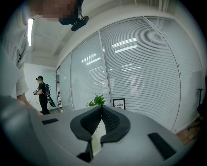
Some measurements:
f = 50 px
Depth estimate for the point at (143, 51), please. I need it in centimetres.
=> 48.9
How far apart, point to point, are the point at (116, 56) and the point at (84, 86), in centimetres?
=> 80.1
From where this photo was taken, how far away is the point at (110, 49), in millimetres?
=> 710
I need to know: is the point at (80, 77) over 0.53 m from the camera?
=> yes
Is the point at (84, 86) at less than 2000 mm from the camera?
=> yes
